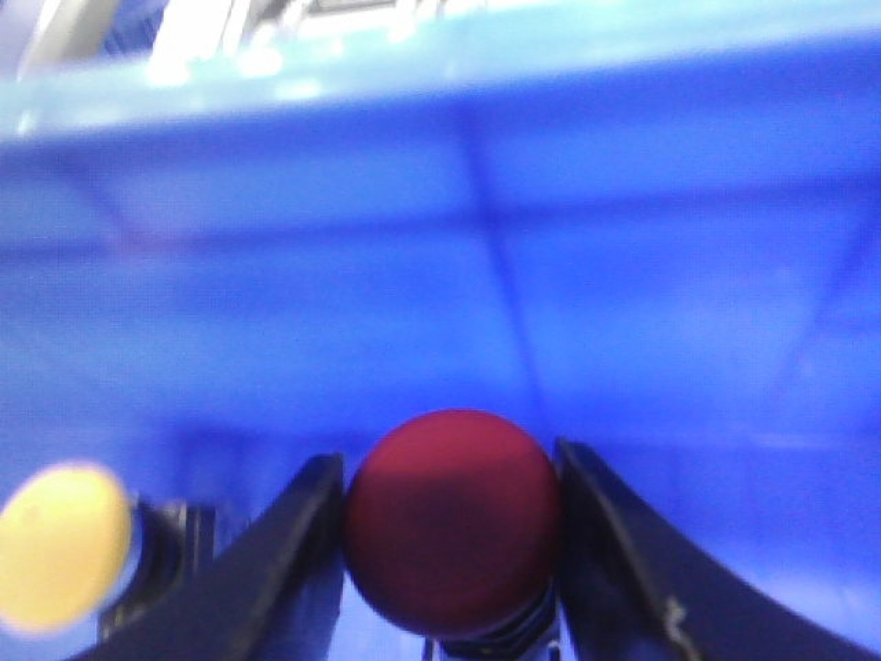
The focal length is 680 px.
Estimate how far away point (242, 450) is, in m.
0.248
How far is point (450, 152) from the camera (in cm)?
10.8
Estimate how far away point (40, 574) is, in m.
0.163
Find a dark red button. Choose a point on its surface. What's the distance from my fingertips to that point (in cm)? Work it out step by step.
Where the fingertips would meet: at (453, 501), depth ≈ 11.7 cm
Dark red button: at (453, 517), depth ≈ 10.0 cm
Ahead = object depth − fingertip depth = 10.0 − 11.7 = -1.7 cm
Right of the fingertips ≈ 0.0 cm
Down from the fingertips ≈ -0.2 cm
Distance = √(ahead² + right² + down²) = √((-1.7)² + 0.0² + (-0.2)²) = 1.7 cm
